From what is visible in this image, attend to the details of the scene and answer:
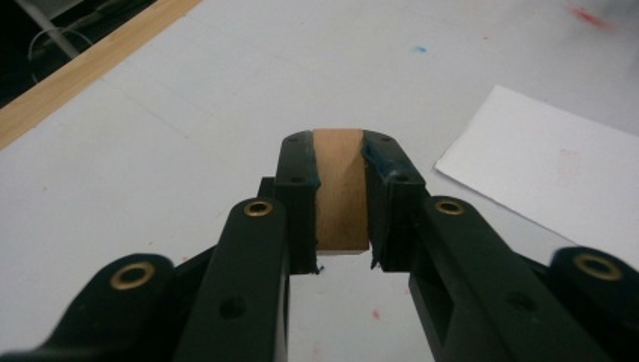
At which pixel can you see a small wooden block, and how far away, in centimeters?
(341, 187), 10.2 centimeters

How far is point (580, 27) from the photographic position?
289 mm

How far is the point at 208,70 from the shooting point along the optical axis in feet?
1.078

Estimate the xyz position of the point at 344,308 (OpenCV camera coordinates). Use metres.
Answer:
(0.015, 0.078, 0.200)

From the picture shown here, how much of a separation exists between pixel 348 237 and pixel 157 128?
260 mm

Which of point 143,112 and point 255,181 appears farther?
point 143,112

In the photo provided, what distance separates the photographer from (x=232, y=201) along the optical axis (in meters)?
0.248

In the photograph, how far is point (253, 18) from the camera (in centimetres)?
36.2

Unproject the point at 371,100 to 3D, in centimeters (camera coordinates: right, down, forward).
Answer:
(4.4, -6.9, 27.9)

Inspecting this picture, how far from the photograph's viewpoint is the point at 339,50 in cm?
31.7

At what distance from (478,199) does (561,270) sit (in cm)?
17.2

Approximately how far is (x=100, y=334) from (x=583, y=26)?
395 mm

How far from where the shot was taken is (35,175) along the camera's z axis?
0.288 metres

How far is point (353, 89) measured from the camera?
0.945ft

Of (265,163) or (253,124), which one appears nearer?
(265,163)

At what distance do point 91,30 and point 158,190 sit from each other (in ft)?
4.974

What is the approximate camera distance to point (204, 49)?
34.6 centimetres

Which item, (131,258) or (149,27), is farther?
(149,27)
